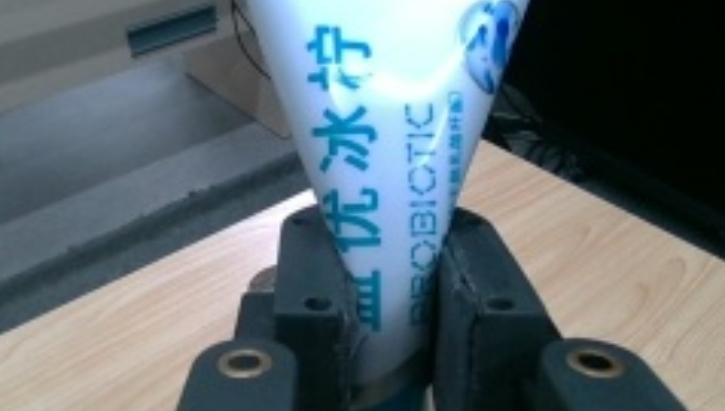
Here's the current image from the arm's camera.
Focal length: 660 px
the point at (19, 302) vs the upright toothpaste tube at (385, 86) nearer	The upright toothpaste tube at (385, 86)
far object the point at (68, 202) vs the point at (263, 345)	The point at (68, 202)
nearest pick (the point at (53, 53), the point at (153, 86))	The point at (53, 53)
depth to the point at (211, 369)	7 cm
the point at (99, 223) observed depth	148 cm
distance between the upright toothpaste tube at (385, 86) and the point at (19, 302)	140 cm
